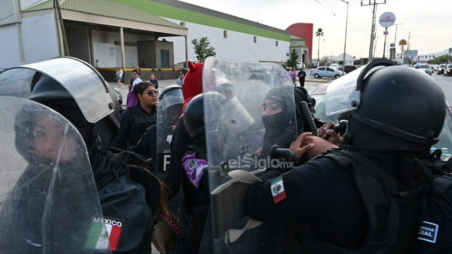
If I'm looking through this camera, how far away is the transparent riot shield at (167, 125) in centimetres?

249.0

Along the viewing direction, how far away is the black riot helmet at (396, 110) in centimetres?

117.9

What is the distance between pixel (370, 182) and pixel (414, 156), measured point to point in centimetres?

20.8

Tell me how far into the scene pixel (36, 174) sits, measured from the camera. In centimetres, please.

100.1

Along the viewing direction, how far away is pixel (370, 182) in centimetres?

114.0

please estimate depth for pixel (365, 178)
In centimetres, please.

114.4

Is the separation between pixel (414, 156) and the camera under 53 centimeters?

No

